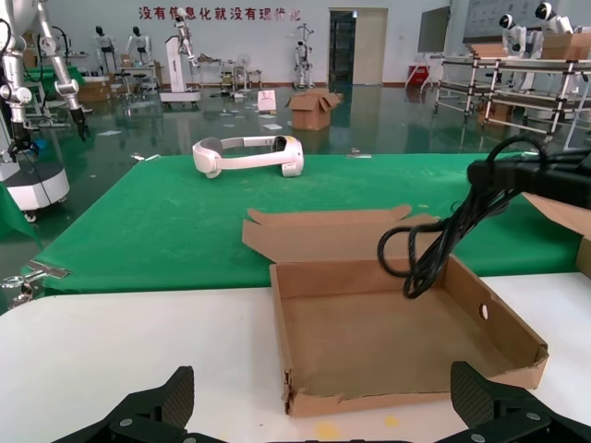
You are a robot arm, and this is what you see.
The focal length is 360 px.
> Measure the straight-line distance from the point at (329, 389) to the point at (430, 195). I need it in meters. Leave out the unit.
0.60
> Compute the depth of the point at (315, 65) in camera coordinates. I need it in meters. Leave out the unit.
6.35
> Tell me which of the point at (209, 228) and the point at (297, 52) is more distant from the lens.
point at (297, 52)
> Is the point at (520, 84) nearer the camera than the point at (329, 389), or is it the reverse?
point at (329, 389)
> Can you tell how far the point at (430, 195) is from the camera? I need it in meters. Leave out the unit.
0.84
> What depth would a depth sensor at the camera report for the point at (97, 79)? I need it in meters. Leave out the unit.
5.25
